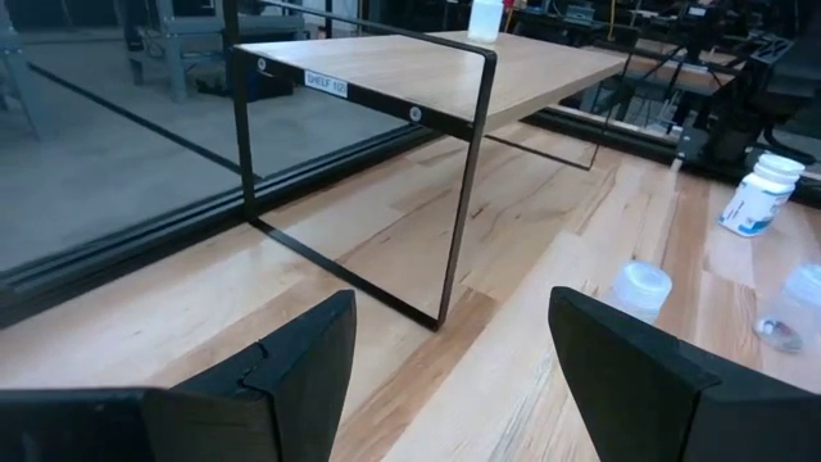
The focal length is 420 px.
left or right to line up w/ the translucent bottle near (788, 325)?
Right.
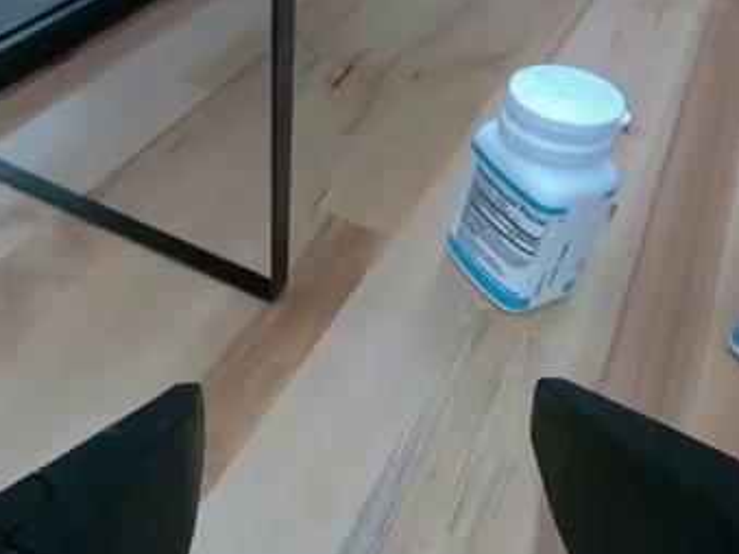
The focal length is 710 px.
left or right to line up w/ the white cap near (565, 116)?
Right.
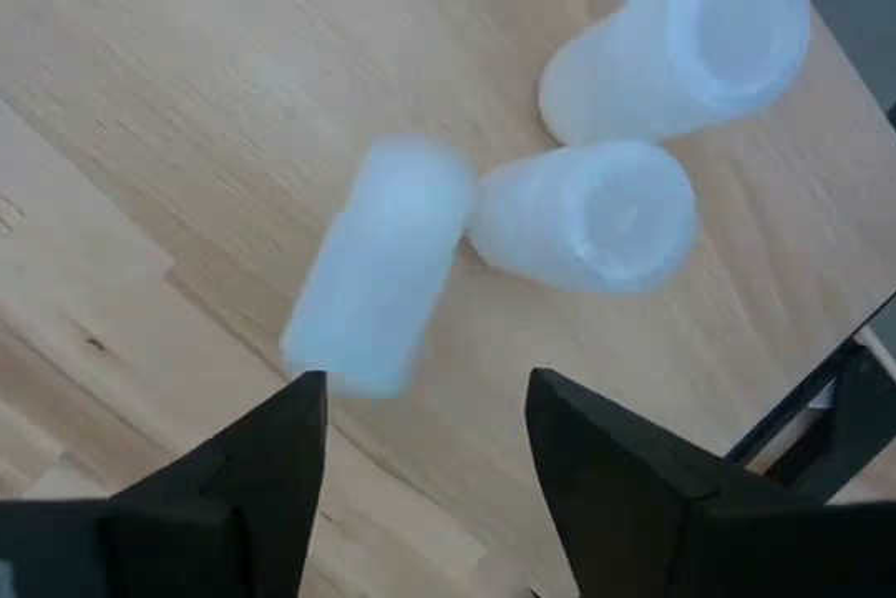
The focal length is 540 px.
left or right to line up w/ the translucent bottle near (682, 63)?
Right.
